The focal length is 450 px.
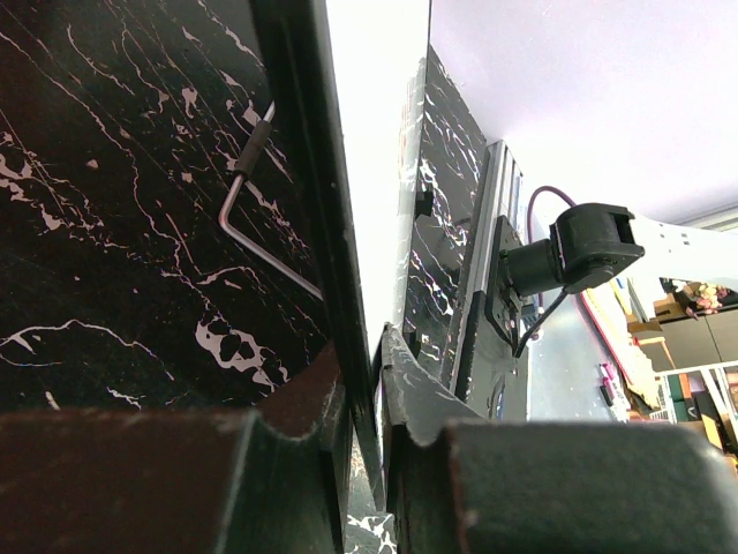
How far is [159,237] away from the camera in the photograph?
22.8 centimetres

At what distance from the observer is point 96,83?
0.736ft

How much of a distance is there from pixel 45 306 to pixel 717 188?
94.6 centimetres

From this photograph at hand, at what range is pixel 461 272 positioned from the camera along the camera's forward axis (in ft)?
1.635

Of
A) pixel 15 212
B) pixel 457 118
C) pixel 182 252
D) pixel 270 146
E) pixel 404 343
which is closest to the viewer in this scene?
pixel 404 343

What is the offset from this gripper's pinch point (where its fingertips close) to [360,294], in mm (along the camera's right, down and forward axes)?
(0, -17, -69)

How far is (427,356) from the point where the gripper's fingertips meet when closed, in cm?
25.0

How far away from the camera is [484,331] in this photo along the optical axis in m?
0.484

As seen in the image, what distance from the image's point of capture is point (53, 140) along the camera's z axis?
20.1 cm

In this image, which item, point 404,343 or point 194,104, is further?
point 194,104

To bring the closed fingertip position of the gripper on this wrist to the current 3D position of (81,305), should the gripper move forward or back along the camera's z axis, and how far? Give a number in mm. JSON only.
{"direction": "forward", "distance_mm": 41}

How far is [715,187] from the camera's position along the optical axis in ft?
2.497

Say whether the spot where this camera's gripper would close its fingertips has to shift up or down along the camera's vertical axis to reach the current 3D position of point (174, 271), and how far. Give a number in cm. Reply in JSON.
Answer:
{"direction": "up", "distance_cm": 2.4}

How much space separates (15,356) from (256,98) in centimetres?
22.2

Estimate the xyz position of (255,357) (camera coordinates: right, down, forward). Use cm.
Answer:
(-6.4, 4.2, 25.1)

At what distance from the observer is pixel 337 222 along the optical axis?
0.066m

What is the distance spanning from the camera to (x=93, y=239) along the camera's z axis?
202 millimetres

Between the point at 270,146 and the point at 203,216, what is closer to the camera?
the point at 203,216

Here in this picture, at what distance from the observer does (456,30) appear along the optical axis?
26.36 inches

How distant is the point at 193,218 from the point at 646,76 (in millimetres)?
706

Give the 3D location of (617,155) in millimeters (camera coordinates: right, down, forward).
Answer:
(418, -213, 755)

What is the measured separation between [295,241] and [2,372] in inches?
6.85

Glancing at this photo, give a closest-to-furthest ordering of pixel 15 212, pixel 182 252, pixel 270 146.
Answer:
pixel 15 212
pixel 182 252
pixel 270 146

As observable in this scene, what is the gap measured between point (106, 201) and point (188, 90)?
0.319ft

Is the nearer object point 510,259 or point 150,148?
point 150,148

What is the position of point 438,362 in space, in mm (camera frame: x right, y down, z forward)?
(60, 73, 400)

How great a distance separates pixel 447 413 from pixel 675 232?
0.537 m
